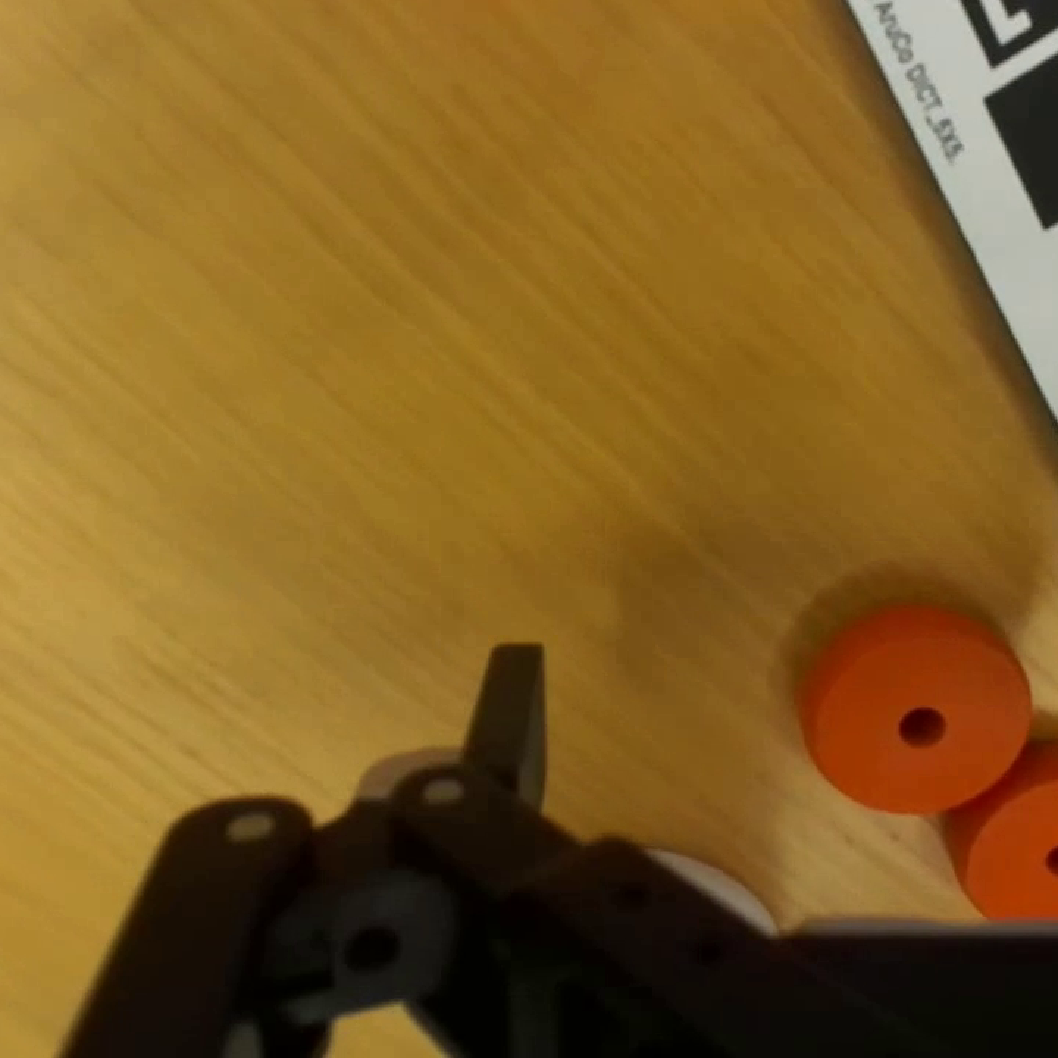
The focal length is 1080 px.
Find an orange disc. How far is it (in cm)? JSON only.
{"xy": [913, 695], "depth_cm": 17.2}
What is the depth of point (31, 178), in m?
0.155
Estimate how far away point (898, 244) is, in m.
0.156
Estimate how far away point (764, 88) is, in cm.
14.8
